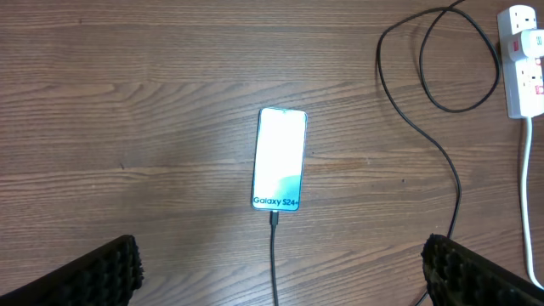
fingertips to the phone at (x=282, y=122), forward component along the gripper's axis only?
~13 inches
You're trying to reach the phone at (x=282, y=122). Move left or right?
right
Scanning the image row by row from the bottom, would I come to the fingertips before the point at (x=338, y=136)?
yes
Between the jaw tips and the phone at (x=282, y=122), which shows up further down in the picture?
the jaw tips
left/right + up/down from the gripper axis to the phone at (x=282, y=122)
1 inch to the right, 3 inches down
